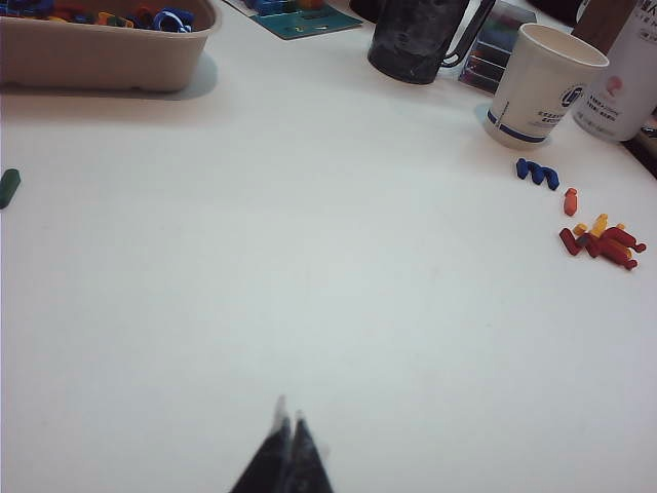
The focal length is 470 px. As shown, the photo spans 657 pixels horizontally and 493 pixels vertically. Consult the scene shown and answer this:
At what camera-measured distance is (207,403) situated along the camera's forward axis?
182mm

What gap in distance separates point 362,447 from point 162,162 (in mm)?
192

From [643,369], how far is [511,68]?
0.248m

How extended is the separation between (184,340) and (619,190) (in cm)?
38.8

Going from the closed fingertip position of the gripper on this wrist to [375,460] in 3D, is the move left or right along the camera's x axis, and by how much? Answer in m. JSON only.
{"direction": "right", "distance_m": 0.025}

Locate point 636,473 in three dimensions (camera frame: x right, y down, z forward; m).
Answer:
(0.137, 0.103, 0.210)

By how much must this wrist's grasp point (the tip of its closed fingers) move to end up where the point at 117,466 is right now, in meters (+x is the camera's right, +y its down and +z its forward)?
(-0.064, 0.038, 0.062)

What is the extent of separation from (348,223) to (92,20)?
23.5 cm

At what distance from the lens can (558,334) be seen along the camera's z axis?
26.1cm

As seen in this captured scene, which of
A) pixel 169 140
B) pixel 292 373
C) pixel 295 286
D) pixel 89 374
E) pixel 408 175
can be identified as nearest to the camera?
pixel 89 374

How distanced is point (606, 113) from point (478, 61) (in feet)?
0.445

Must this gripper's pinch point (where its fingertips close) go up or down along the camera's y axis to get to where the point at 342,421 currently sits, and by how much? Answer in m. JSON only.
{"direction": "down", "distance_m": 0.035}

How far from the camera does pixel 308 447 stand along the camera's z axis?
0.591 ft

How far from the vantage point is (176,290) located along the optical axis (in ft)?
0.704

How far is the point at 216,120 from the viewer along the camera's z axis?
321mm

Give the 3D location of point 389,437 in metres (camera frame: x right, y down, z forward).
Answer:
(0.023, 0.079, 0.192)

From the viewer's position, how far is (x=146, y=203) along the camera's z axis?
0.813ft

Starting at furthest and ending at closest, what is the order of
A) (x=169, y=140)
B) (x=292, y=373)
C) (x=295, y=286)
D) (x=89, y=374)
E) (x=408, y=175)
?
(x=408, y=175) > (x=169, y=140) > (x=295, y=286) > (x=292, y=373) > (x=89, y=374)

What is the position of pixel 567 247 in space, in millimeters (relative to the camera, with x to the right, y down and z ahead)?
(160, 1, 323)

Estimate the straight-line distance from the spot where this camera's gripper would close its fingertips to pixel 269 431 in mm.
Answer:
93

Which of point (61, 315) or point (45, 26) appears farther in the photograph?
point (45, 26)

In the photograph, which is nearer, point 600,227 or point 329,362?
point 329,362

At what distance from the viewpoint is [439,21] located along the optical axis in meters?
0.417

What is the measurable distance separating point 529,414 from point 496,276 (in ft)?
0.288

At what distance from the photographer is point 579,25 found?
0.555 meters

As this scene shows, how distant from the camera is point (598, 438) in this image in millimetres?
219

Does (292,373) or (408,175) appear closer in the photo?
(292,373)
